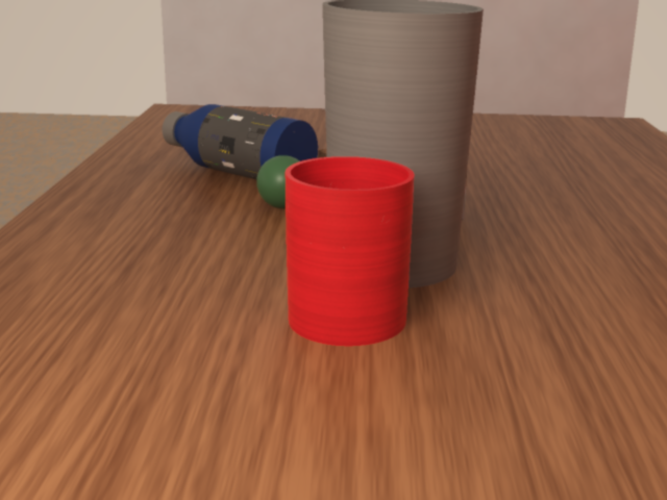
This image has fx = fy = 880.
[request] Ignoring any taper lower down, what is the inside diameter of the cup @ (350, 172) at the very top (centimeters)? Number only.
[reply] 6.1
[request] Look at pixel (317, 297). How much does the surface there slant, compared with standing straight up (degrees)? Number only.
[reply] 1
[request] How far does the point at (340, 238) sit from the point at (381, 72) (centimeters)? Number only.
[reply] 10.4
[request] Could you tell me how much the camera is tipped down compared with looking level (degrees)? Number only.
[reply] 20
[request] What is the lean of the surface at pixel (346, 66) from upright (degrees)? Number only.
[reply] 2
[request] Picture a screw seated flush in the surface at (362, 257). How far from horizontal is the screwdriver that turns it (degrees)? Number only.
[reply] 1
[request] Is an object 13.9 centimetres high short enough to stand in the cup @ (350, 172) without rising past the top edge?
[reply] nope
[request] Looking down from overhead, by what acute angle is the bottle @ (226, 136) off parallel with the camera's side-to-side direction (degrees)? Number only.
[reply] 38
